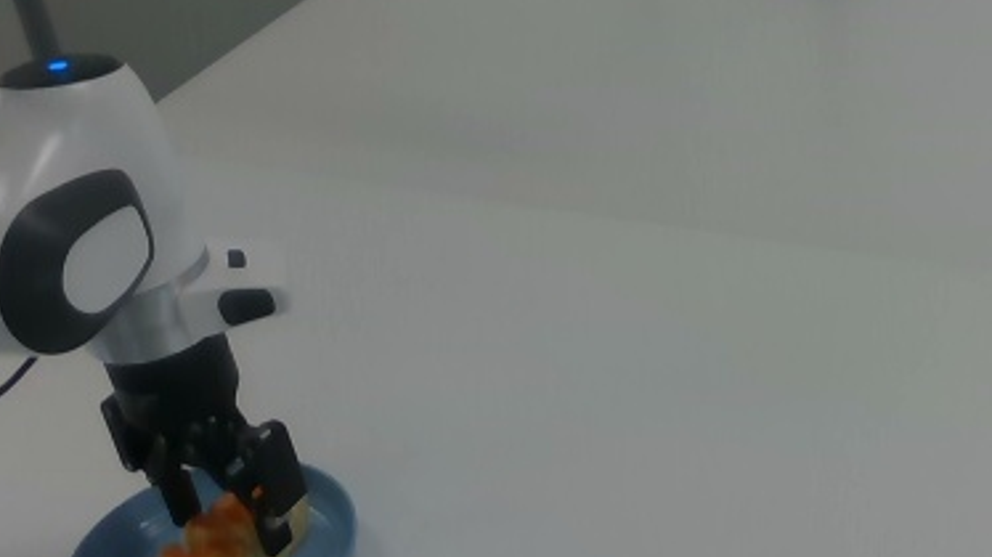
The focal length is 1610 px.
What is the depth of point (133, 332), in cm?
94.7
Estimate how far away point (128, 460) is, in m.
1.084
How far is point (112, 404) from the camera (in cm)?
105.7
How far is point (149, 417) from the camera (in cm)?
99.0
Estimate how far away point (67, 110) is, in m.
0.870
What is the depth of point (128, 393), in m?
0.985
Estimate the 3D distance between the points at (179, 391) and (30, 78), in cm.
21.2
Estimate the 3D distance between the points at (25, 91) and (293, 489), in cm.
30.5
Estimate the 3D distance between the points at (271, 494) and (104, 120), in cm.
26.3
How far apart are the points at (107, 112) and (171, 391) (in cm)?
18.4
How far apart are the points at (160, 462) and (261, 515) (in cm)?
8.0
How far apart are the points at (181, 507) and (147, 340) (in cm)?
18.9
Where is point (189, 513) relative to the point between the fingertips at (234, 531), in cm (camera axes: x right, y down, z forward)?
-3.5, -1.0, 1.7
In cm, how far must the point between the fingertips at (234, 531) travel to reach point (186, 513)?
4.1
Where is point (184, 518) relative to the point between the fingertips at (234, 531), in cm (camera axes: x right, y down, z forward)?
-3.8, -0.7, 1.4
